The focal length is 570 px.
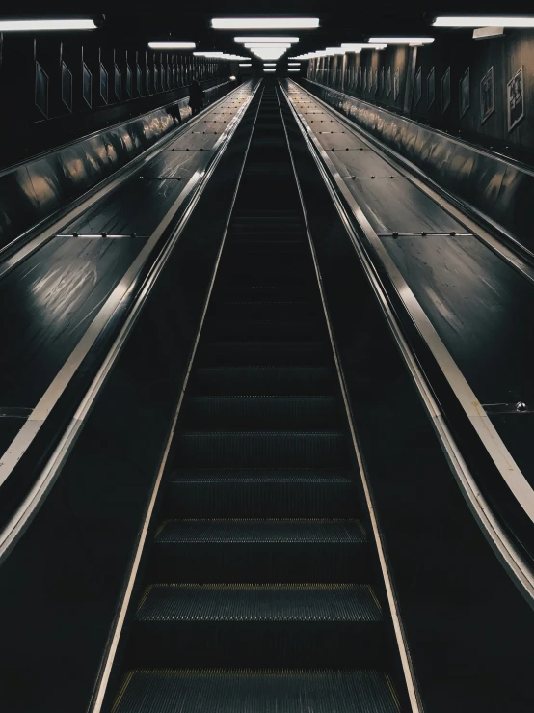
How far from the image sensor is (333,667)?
2336mm

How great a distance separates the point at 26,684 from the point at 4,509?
18.6 inches

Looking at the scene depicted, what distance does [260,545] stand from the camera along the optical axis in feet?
8.66

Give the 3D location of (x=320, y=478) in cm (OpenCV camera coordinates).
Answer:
(28, 64, 301)

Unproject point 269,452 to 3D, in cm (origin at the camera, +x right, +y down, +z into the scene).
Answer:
(1, 54, 327)

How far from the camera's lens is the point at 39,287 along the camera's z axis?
11.9 feet

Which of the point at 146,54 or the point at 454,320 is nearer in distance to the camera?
the point at 454,320

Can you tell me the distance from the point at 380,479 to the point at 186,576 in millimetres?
1006

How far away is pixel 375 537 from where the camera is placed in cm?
259

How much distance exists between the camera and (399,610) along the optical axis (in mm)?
2242

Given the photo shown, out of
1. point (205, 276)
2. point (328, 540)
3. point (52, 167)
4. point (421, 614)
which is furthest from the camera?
point (52, 167)

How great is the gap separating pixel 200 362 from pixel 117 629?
7.19 feet

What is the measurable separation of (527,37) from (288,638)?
7.25 meters

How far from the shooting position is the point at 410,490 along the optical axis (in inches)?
88.7

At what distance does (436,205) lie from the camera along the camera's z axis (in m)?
5.55

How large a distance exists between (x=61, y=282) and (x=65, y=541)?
226 cm

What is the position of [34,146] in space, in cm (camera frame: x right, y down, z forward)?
(-284, -256, 699)

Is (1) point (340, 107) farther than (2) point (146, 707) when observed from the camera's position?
Yes

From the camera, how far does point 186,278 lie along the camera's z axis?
14.1 feet

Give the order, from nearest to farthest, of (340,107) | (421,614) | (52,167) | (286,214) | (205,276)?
(421,614) < (205,276) < (52,167) < (286,214) < (340,107)

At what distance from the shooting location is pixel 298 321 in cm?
475

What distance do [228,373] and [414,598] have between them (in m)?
2.11
